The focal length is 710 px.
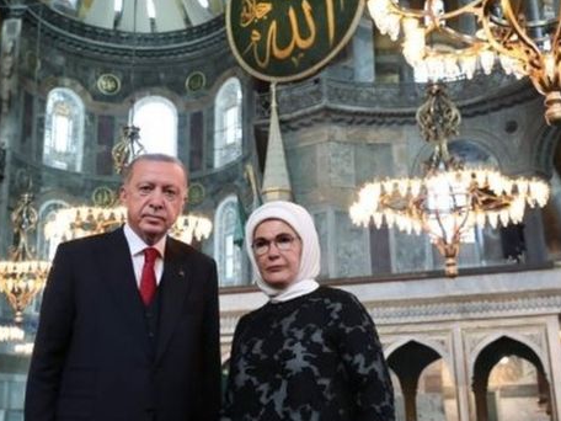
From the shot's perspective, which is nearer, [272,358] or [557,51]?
[272,358]

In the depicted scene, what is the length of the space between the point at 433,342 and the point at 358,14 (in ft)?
19.5

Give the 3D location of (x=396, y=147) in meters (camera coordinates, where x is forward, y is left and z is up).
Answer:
(14.18, -2.30, 1.26)

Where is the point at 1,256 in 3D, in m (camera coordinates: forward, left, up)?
(16.28, 6.52, -1.08)

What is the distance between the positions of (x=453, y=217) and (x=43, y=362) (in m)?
7.63

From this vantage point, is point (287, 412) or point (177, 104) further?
point (177, 104)

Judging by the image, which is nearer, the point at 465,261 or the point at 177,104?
the point at 465,261

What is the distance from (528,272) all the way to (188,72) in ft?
50.2

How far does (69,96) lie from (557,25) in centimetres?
1697

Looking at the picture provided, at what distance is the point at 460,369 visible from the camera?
7.12 meters

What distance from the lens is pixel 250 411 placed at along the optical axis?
1.73 meters

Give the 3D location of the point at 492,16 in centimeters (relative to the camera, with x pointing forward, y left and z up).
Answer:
(569, -168, 154)

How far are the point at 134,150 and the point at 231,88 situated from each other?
10694mm

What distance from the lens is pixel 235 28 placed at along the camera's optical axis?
13.0 metres

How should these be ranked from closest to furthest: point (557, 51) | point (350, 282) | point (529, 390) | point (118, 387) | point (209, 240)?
point (118, 387), point (557, 51), point (350, 282), point (529, 390), point (209, 240)

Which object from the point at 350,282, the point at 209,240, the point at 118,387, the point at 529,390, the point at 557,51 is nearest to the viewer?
the point at 118,387

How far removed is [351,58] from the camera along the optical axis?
14726 millimetres

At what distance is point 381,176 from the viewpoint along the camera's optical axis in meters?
13.9

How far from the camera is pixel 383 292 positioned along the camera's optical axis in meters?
7.62

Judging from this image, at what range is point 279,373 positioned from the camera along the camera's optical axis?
1.72 metres

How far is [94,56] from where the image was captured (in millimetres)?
20502

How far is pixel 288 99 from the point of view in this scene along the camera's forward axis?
14.3 metres

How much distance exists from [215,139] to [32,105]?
5015 mm
